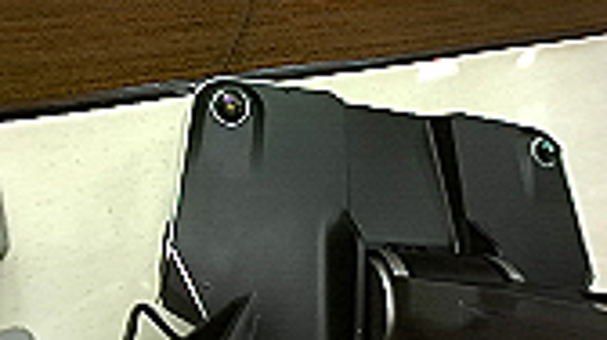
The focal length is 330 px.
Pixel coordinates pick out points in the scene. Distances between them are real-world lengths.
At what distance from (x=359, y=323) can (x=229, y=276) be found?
0.158 meters

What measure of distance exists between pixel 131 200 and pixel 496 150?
69.3cm

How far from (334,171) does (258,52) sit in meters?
0.465

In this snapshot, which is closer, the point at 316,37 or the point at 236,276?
the point at 236,276

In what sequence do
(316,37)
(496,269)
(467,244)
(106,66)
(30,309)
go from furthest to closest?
(316,37)
(106,66)
(30,309)
(467,244)
(496,269)

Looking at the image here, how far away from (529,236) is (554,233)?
5.7cm

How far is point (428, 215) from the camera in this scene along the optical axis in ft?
1.701

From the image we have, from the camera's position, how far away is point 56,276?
61.2 centimetres

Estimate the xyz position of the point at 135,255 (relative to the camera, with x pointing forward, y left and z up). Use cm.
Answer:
(63.3, 32.4, -16.4)

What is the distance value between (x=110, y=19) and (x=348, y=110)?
0.569 metres

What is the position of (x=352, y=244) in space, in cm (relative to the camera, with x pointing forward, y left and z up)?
(42.7, -6.4, -9.6)

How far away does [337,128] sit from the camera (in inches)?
19.04

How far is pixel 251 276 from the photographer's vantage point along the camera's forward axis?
0.393 meters

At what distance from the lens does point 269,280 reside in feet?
1.296

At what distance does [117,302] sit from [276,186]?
43.3cm

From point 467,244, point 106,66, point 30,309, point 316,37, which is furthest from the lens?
point 316,37

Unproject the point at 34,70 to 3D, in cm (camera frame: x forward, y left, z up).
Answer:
(67.1, 55.0, 20.4)

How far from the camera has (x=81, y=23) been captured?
0.698m

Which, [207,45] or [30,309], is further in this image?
[207,45]

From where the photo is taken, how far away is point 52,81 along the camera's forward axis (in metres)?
0.678

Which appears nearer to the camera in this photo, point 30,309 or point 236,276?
point 236,276

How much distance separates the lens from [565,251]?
0.540 metres

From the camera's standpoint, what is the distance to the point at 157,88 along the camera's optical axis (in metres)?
0.728
